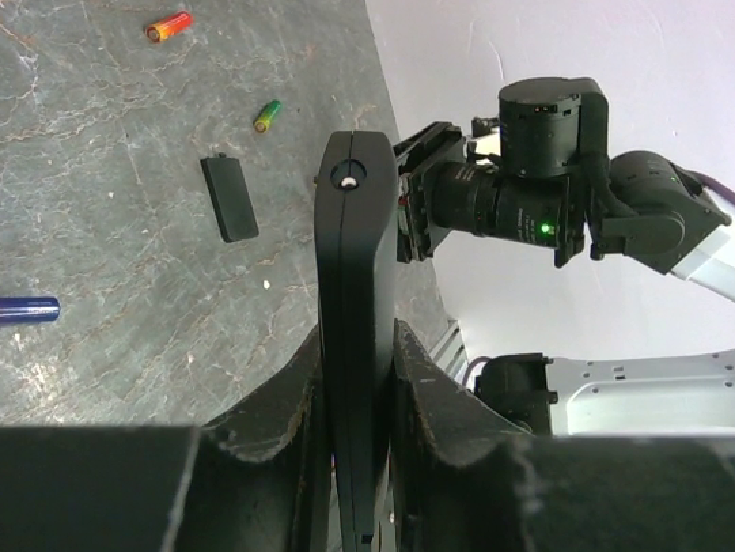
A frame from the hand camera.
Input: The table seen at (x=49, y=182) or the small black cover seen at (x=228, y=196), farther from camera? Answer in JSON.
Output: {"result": "small black cover"}
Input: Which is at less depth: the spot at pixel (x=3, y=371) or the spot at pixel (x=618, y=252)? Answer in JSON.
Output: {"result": "spot at pixel (x=3, y=371)"}
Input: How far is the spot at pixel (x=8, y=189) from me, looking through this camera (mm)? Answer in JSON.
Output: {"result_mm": 219}
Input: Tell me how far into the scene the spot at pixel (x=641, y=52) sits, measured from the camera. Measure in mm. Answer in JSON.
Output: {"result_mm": 715}
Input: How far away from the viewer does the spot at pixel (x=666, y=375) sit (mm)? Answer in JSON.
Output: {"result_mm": 475}
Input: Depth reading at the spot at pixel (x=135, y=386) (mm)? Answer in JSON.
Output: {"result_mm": 258}
